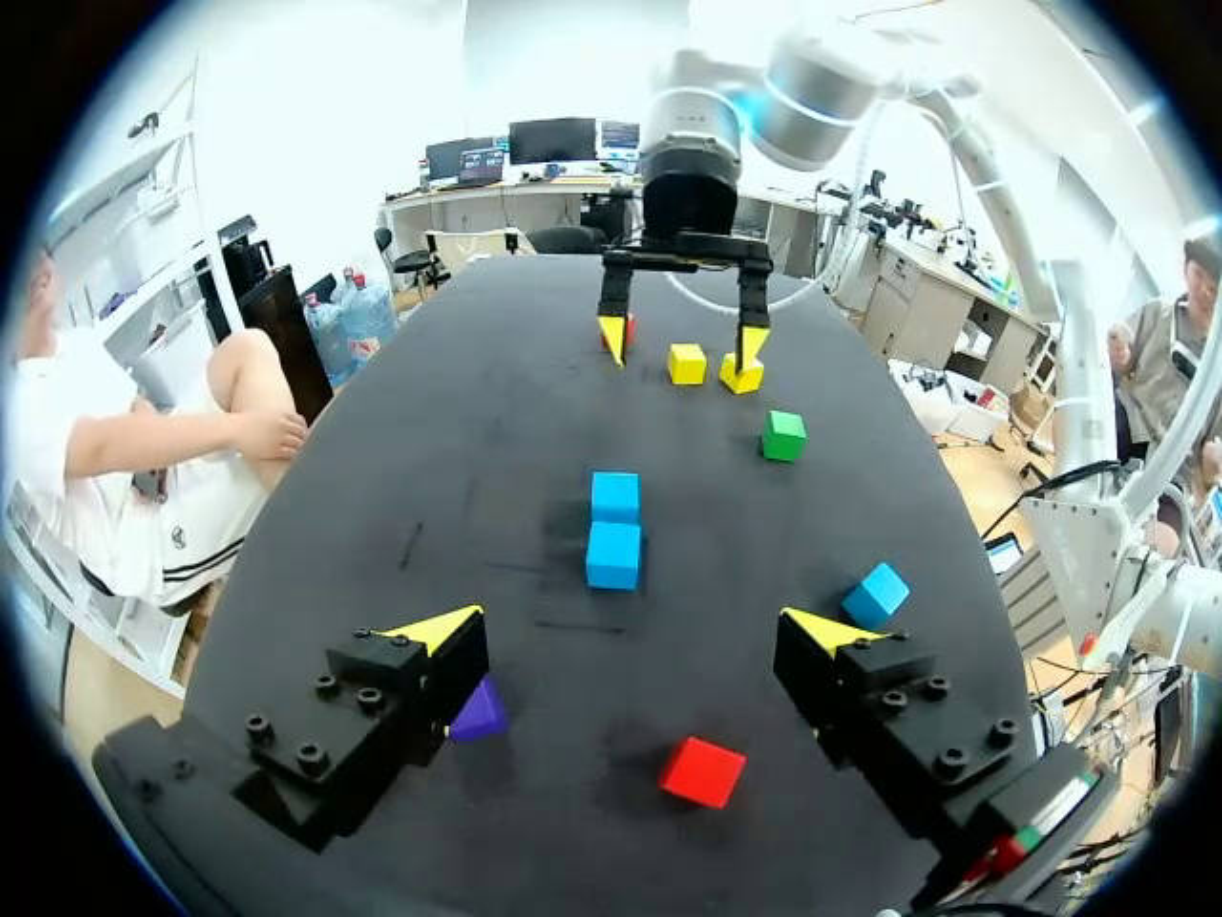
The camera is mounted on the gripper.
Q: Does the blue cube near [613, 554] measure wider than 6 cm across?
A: No.
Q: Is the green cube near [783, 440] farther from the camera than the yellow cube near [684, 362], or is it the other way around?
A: yellow cube
